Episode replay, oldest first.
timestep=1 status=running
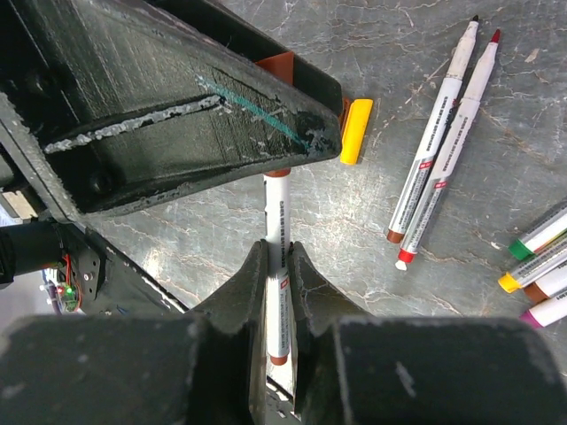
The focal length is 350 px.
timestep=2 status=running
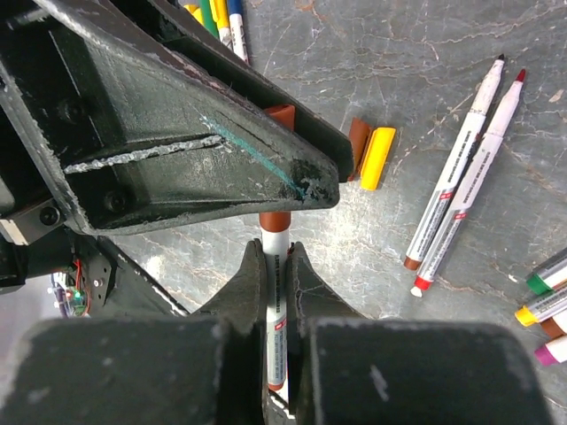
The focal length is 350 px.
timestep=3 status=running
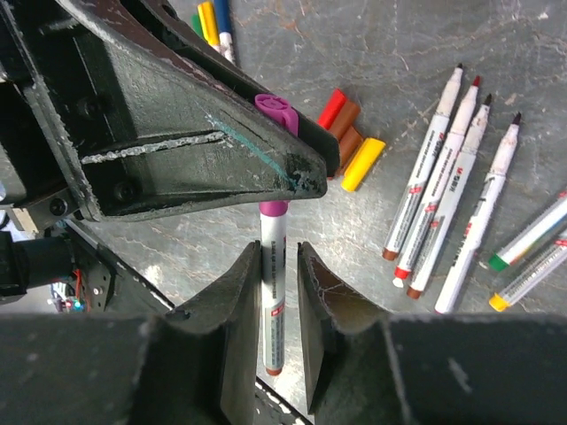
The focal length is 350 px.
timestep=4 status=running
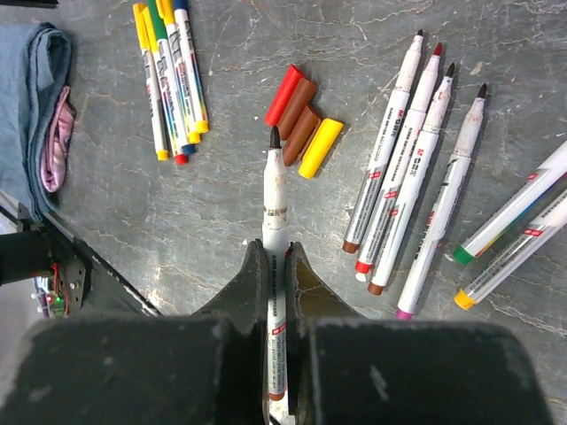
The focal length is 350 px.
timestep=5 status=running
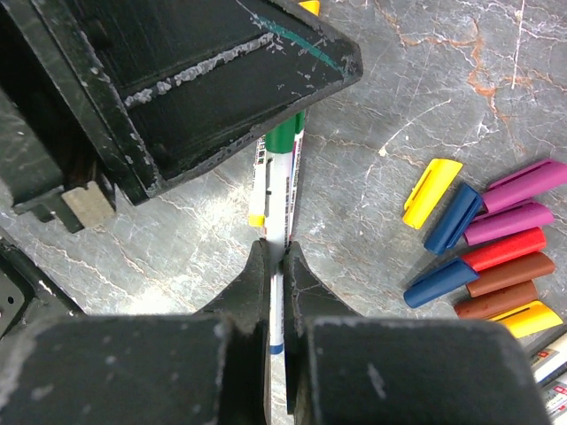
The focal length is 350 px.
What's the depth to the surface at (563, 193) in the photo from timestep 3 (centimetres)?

Depth: 18.4 centimetres.

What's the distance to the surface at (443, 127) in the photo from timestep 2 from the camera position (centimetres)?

Somewhere near 20.8 centimetres.

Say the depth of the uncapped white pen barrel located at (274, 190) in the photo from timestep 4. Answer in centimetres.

11.8 centimetres from the camera.

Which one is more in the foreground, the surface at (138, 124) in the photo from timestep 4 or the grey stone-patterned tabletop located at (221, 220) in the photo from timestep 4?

The grey stone-patterned tabletop located at (221, 220) in the photo from timestep 4 is nearer the lens.

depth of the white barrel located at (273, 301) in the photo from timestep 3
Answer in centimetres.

14.5 centimetres.

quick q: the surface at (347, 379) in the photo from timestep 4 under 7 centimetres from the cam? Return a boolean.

true

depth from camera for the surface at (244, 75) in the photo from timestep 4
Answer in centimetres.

It's 25.7 centimetres away.

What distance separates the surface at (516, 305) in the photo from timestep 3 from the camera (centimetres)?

Roughly 20.6 centimetres from the viewpoint.

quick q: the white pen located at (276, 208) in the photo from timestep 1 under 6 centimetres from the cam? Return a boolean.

false

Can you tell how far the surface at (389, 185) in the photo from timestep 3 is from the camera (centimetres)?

Maybe 24.2 centimetres.

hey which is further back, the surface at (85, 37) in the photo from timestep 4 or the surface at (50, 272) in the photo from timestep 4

The surface at (50, 272) in the photo from timestep 4 lies farther out.

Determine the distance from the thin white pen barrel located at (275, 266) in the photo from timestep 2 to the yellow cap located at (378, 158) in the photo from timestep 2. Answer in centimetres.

My estimate is 13.4 centimetres.

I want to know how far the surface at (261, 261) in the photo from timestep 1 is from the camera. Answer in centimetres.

Close to 11.6 centimetres.

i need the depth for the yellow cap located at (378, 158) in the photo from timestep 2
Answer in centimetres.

Estimated at 22.2 centimetres.

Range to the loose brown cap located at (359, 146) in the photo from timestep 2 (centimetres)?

Approximately 22.9 centimetres.

